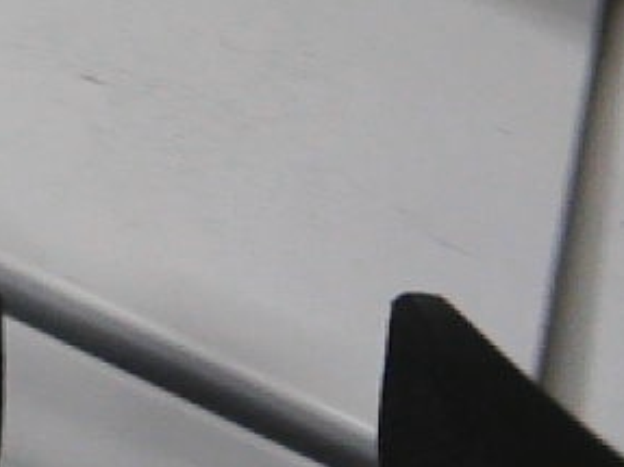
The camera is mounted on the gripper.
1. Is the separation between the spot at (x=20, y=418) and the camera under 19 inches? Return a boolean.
true
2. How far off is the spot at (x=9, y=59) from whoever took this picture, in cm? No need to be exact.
22 centimeters
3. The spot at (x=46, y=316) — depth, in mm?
190 millimeters
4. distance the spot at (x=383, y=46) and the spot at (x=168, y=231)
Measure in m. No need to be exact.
0.08 meters
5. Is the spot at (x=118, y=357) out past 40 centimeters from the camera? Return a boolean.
false
